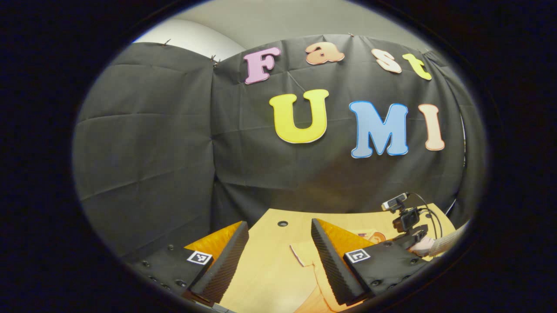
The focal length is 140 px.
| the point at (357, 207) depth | 67.7cm |
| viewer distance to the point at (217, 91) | 102.6cm |
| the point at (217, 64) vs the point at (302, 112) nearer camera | The point at (302, 112) |
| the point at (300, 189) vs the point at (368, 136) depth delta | 16.5cm |
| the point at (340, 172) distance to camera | 69.0cm |
